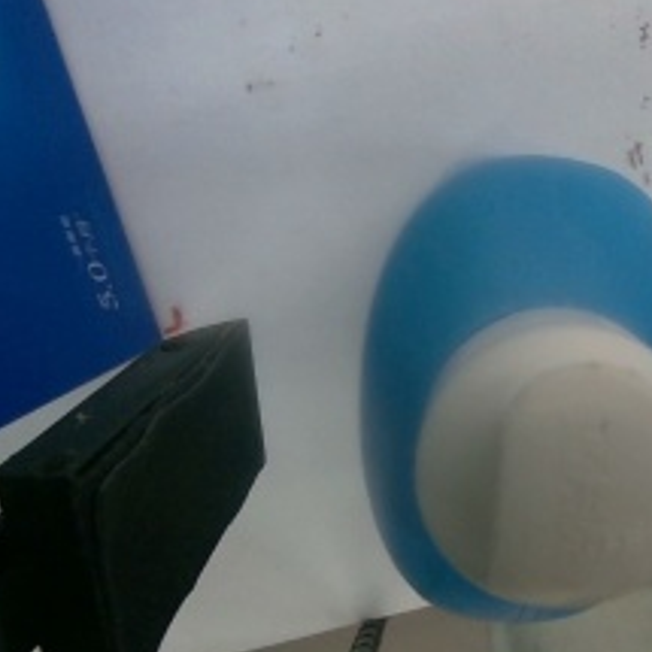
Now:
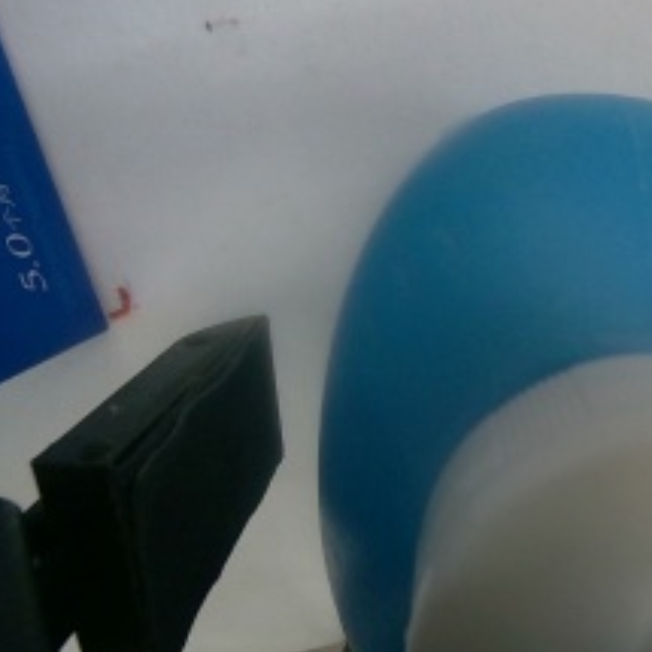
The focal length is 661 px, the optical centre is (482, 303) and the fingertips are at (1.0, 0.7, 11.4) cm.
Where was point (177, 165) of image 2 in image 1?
[223, 202]
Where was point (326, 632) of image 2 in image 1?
[344, 615]
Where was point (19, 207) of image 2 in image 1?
[97, 240]
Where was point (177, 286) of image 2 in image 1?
[221, 305]
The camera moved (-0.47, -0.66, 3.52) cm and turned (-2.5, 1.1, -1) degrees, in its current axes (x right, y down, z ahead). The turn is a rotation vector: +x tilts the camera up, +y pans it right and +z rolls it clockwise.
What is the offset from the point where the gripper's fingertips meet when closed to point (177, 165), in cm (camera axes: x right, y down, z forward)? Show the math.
Match in image 1: (223, 202)
Lens distortion: small
Without the rotation = (223, 202) rotated by (2.5, -1.1, 1) degrees = (208, 167)
Parallax in x = 208 − 177 = 31 px
Pixels from centre = 208 − 482 = -274 px
Depth = (focal length × move right − pixels from centre × move ahead) / parallax = (661 × (-0.47) − (-274) × 3.52) / 31 = (-310.67 − (-964.48)) / 31 = 653.81 / 31 = 21.1 cm
Right of the camera = (x − centre x) × depth / focal length = (177 − 482) × 21.1 / 661 = -9.7 cm
Down from the camera = (y − centre y) × depth / focal length = (165 − 303) × 21.1 / 661 = -4.4 cm
Offset = (right, down, depth) − fingertips = (-9.7, -4.4, 21.1) − (1.0, 0.7, 11.4) = (-10.7, -5.1, 9.7) cm
If I closed now, would that point be between the fingertips? no
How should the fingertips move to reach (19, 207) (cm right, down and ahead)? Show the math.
Match in image 1: (97, 240)
Lens distortion: small
Without the rotation = (97, 240) rotated by (2.5, -1.1, 1) degrees = (79, 203)
Parallax in x = 79 − 19 = 60 px
Pixels from centre = 79 − 482 = -403 px
Depth = (focal length × move right − pixels from centre × move ahead) / parallax = (661 × (-0.47) − (-403) × 3.52) / 60 = (-310.67 − (-1418.56)) / 60 = 1107.89 / 60 = 18.5 cm
Right of the camera = (x − centre x) × depth / focal length = (19 − 482) × 18.5 / 661 = -13.0 cm
Down from the camera = (y − centre y) × depth / focal length = (207 − 303) × 18.5 / 661 = -2.7 cm
Offset = (right, down, depth) − fingertips = (-13.0, -2.7, 18.5) − (1.0, 0.7, 11.4) = (-14.0, -3.4, 7.1) cm
If I closed now, would that point be between the fingertips? no
